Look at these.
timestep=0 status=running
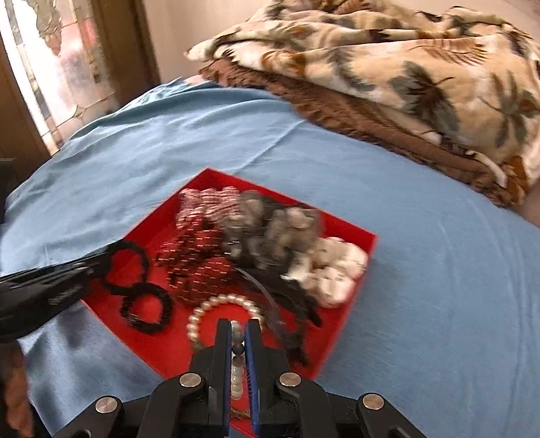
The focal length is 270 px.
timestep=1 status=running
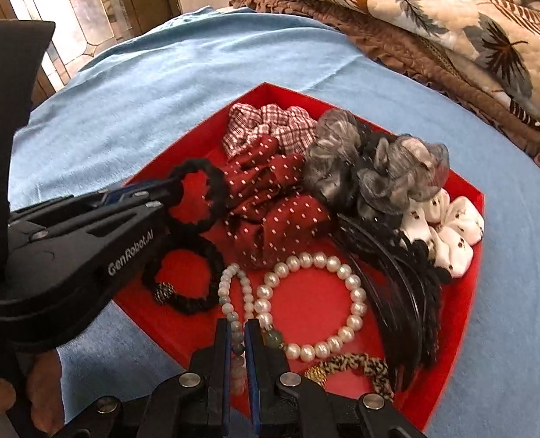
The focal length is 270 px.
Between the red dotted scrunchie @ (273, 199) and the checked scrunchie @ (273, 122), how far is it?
77 mm

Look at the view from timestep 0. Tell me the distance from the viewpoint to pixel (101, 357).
187 mm

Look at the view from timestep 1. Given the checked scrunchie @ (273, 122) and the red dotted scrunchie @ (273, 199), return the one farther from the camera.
the checked scrunchie

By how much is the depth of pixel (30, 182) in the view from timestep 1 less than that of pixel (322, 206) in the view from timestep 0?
141 mm

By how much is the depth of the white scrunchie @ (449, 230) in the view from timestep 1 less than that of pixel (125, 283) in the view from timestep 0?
94 mm

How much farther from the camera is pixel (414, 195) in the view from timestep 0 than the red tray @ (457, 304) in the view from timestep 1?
253 mm

